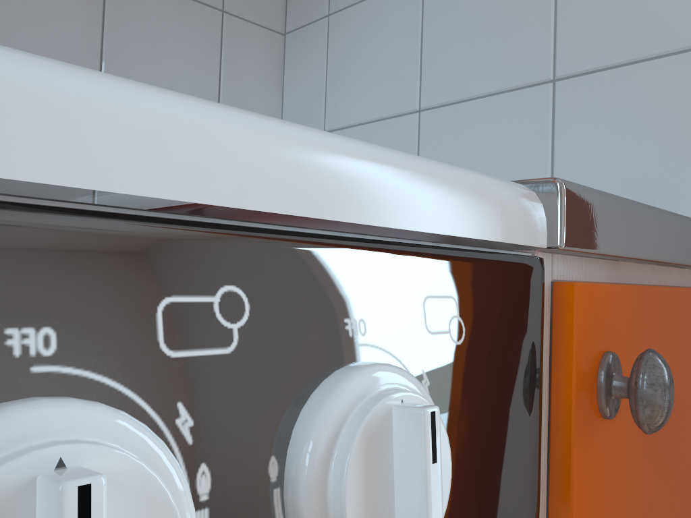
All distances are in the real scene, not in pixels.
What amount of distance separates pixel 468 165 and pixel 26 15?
58cm

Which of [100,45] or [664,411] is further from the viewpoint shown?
[100,45]

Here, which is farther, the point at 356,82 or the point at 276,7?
the point at 276,7

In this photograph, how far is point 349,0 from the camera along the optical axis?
91 centimetres

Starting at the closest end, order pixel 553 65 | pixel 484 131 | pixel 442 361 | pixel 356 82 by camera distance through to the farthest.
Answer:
pixel 442 361, pixel 553 65, pixel 484 131, pixel 356 82

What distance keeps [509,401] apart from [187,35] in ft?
2.68

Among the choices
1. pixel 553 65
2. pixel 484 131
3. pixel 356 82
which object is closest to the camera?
pixel 553 65

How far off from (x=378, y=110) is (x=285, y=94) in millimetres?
224

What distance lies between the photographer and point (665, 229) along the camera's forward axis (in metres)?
0.36

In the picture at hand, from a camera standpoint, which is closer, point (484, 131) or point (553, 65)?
point (553, 65)

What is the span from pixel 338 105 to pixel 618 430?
69 cm

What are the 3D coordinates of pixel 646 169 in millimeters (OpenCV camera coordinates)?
(311, -81, 583)

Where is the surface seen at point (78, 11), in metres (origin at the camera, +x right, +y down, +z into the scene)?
(-0.33, -0.32, 0.79)

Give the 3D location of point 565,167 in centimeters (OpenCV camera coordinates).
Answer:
(26, -9, 64)

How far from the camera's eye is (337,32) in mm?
923

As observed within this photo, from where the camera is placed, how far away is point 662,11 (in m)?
0.58

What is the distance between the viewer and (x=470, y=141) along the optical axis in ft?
2.41

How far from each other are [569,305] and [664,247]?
0.12m

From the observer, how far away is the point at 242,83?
96 cm

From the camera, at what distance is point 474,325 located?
0.21m

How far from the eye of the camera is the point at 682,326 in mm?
383

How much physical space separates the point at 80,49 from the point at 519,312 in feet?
2.43

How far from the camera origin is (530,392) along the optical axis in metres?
0.24
